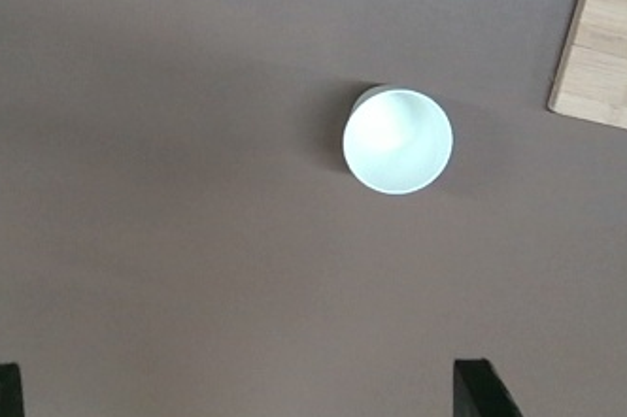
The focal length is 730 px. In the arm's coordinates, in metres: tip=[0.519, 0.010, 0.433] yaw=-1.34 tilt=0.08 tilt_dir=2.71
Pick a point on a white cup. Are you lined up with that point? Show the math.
White cup: at (397, 133)
Where the gripper would land: (293, 84)
Error right in the picture: about 0.084 m
Error up in the picture: about -0.039 m
Picture right, in the arm's axes = (cos(yaw), sin(yaw)) = (cos(-1.34), sin(-1.34)) = (0.229, -0.973)
Picture up, in the arm's axes = (-sin(yaw), cos(yaw)) = (0.973, 0.229)
Move = error right * picture right + error up * picture up = 0.084 * (0.229, -0.973) + (-0.039) * (0.973, 0.229) = (-0.019, -0.091) m
Target = tip + move = (0.519, 0.010) + (-0.019, -0.091) = (0.500, -0.081) m
Distance to move = sqrt((-0.019)^2 + (-0.091)^2) = 0.093 m
Lined up (within 0.02 m)? 0.093 >= 0.02, so no
